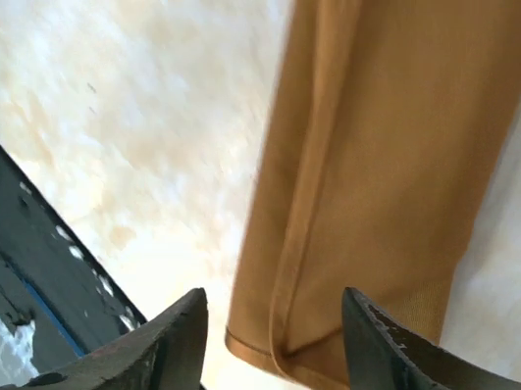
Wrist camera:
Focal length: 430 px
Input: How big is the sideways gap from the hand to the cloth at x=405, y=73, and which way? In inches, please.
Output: right 1.8 in
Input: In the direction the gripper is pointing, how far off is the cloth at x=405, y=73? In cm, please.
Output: around 5.6 cm
